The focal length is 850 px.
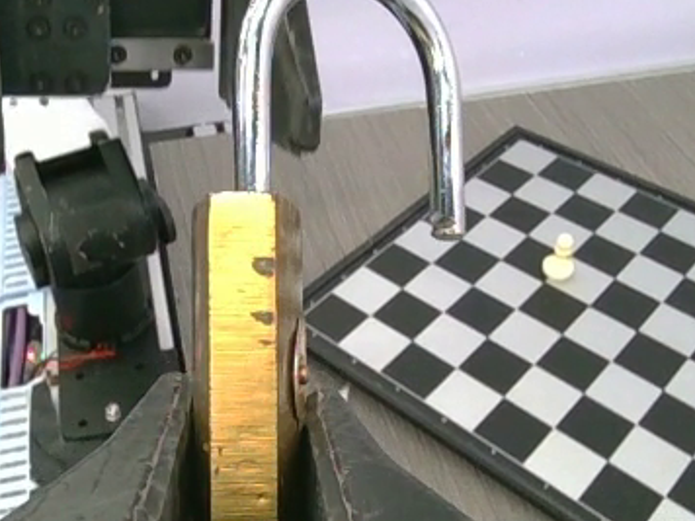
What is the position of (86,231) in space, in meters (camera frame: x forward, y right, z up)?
(0.477, -0.151, 0.017)

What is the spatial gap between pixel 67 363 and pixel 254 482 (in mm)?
475

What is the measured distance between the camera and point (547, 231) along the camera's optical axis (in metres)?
0.653

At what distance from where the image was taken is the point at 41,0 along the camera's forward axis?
22.0cm

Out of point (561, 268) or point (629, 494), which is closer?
point (629, 494)

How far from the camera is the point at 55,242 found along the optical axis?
1.535 feet

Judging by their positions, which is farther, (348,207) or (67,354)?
(348,207)

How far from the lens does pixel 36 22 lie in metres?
0.221

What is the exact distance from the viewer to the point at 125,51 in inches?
9.51

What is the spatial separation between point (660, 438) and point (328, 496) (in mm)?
464

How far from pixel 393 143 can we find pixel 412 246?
161 mm

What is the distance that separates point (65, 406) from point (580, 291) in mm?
359

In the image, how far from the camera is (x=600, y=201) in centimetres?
67.9

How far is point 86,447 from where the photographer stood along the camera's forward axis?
507 millimetres

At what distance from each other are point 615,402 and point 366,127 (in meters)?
0.358

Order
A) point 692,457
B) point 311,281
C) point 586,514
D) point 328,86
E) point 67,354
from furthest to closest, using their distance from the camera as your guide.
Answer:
1. point 328,86
2. point 311,281
3. point 67,354
4. point 692,457
5. point 586,514

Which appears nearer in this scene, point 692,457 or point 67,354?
point 692,457

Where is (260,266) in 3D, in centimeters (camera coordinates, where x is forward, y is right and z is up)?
(10.9, -1.1, -0.1)

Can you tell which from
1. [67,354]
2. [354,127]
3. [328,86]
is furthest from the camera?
[328,86]

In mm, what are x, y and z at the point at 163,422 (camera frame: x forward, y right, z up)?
(116, -26, -23)

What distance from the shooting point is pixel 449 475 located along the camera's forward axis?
0.510 metres

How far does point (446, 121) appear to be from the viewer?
7.21 inches

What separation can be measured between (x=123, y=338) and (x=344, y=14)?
41.5 centimetres
